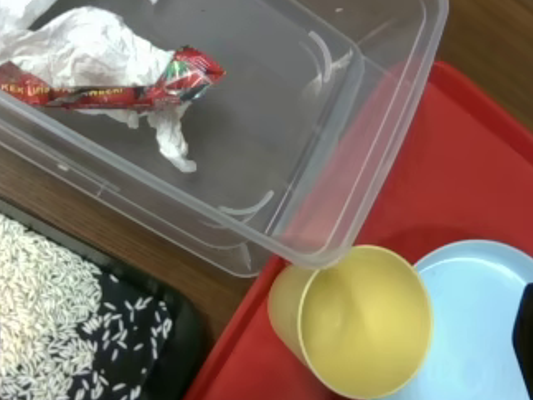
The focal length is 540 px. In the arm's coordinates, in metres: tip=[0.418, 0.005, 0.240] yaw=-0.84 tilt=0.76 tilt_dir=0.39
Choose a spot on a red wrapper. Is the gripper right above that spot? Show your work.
Red wrapper: pixel (190, 73)
Where the gripper would land: (133, 275)
Offset right in the image ~ 0.019 m
Offset up in the image ~ 0.112 m
Image right, in the arm's axes = (cos(yaw), sin(yaw)) = (cos(-0.84), sin(-0.84)) = (0.667, -0.745)
Image up, in the arm's axes = (-sin(yaw), cos(yaw)) = (0.745, 0.667)
Move = offset right * image right + offset up * image up = 0.019 * (0.667, -0.745) + 0.112 * (0.745, 0.667) = (0.096, 0.061) m
Target = tip + move = (0.418, 0.005) + (0.096, 0.061) = (0.514, 0.066) m
Distance to move = sqrt(0.096**2 + 0.061**2) = 0.114 m
Lined up (within 0.02 m)? 0.114 >= 0.02, so no
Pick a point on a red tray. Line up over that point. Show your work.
Red tray: pixel (477, 185)
Where the gripper would land: (133, 275)
Offset right in the image ~ 0.258 m
Offset up in the image ~ 0.067 m
Image right, in the arm's axes = (cos(yaw), sin(yaw)) = (cos(-0.84), sin(-0.84)) = (0.667, -0.745)
Image up, in the arm's axes = (-sin(yaw), cos(yaw)) = (0.745, 0.667)
Move = offset right * image right + offset up * image up = 0.258 * (0.667, -0.745) + 0.067 * (0.745, 0.667) = (0.222, -0.148) m
Target = tip + move = (0.418, 0.005) + (0.222, -0.148) = (0.640, -0.143) m
Distance to move = sqrt(0.222**2 + (-0.148)**2) = 0.267 m
Already lined up (within 0.02 m)? 0.267 >= 0.02, so no
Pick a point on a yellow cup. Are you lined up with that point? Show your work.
Yellow cup: pixel (352, 319)
Where the gripper would land: (133, 275)
Offset right in the image ~ 0.127 m
Offset up in the image ~ -0.024 m
Image right, in the arm's axes = (cos(yaw), sin(yaw)) = (cos(-0.84), sin(-0.84)) = (0.667, -0.745)
Image up, in the arm's axes = (-sin(yaw), cos(yaw)) = (0.745, 0.667)
Move = offset right * image right + offset up * image up = 0.127 * (0.667, -0.745) + (-0.024) * (0.745, 0.667) = (0.067, -0.111) m
Target = tip + move = (0.418, 0.005) + (0.067, -0.111) = (0.485, -0.106) m
Distance to move = sqrt(0.067**2 + (-0.111)**2) = 0.130 m
Lined up (within 0.02 m)? 0.130 >= 0.02, so no
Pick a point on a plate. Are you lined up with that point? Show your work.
Plate: pixel (477, 271)
Where the gripper would land: (133, 275)
Offset right in the image ~ 0.250 m
Offset up in the image ~ 0.003 m
Image right, in the arm's axes = (cos(yaw), sin(yaw)) = (cos(-0.84), sin(-0.84)) = (0.667, -0.745)
Image up, in the arm's axes = (-sin(yaw), cos(yaw)) = (0.745, 0.667)
Move = offset right * image right + offset up * image up = 0.250 * (0.667, -0.745) + 0.003 * (0.745, 0.667) = (0.169, -0.184) m
Target = tip + move = (0.418, 0.005) + (0.169, -0.184) = (0.587, -0.179) m
Distance to move = sqrt(0.169**2 + (-0.184)**2) = 0.250 m
Lined up (within 0.02 m)? 0.250 >= 0.02, so no
